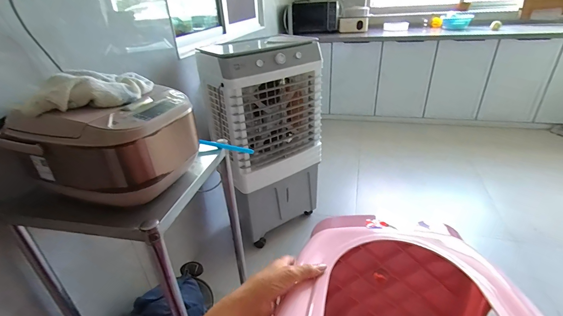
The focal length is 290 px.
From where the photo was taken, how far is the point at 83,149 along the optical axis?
0.521 m

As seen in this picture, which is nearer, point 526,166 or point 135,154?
point 135,154

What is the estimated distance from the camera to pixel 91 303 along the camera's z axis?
117.1 cm

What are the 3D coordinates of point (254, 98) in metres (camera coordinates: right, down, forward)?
(-0.117, -0.254, 1.245)

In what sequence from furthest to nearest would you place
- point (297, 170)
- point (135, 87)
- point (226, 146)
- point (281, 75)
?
point (297, 170), point (281, 75), point (226, 146), point (135, 87)

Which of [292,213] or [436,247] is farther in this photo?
[292,213]

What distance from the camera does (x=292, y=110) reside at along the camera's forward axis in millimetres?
1408

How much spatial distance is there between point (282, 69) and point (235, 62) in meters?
0.228

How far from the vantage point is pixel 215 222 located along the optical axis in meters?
1.903

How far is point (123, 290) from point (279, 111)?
1.029m

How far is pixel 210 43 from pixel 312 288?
162.4 cm

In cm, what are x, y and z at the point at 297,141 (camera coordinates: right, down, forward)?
(8.2, -8.4, 149.1)

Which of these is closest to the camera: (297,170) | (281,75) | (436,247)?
(436,247)

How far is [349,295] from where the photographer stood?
65.6 centimetres

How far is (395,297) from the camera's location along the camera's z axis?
2.138 feet

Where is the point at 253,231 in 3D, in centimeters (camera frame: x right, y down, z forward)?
(-15.4, 39.5, 155.7)

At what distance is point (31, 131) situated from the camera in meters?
0.549

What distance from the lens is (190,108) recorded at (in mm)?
648

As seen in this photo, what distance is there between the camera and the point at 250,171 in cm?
137.0

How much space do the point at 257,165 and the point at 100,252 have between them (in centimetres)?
73.6

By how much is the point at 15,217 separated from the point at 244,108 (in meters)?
0.808

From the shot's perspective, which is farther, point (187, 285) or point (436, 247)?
point (187, 285)

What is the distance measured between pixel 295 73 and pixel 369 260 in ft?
3.050
